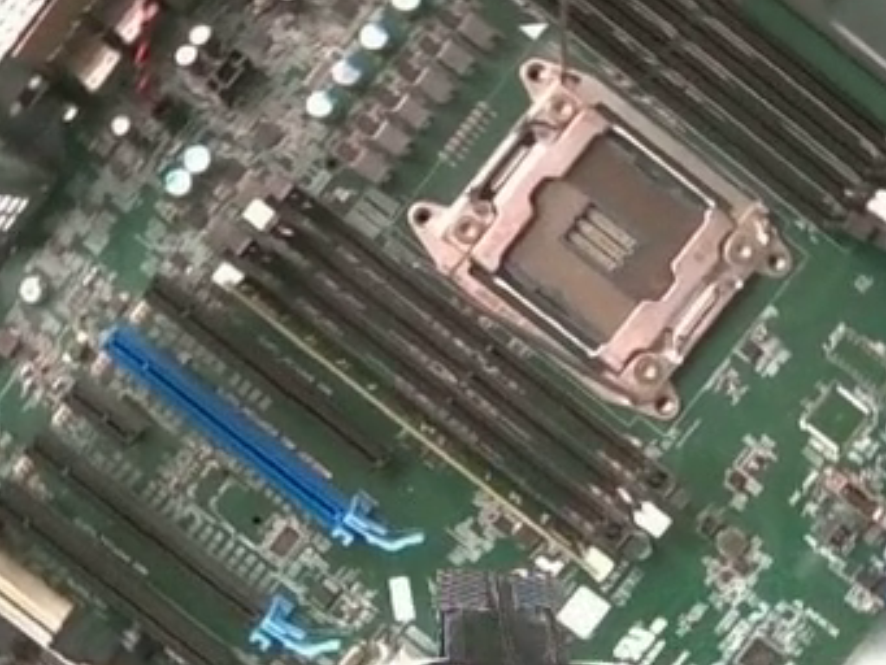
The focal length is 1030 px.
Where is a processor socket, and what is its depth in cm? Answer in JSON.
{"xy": [596, 235], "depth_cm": 32.0}
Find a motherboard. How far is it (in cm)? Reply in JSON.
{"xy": [468, 242], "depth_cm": 31.5}
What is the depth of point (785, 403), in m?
0.323
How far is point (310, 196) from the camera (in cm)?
31.4
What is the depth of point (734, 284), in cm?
31.7
